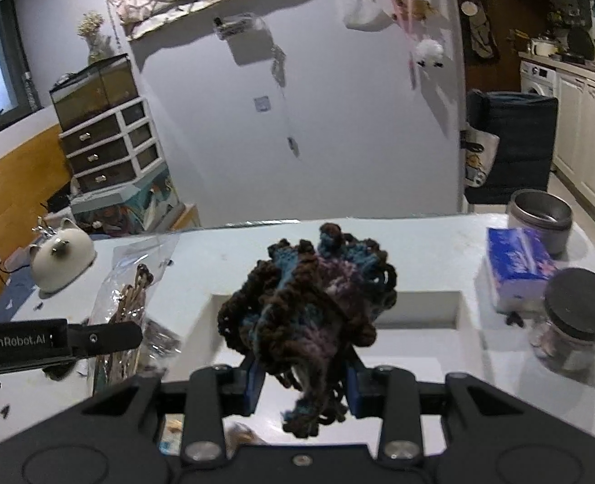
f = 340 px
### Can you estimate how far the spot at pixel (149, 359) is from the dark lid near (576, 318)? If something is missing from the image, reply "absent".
about 52.5 cm

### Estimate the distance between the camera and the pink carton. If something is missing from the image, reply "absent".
absent

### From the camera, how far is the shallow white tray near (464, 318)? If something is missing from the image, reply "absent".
about 33.7 cm

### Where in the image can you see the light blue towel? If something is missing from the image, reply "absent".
absent

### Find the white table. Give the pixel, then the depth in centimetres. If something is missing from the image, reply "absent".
(426, 245), 50.7 cm

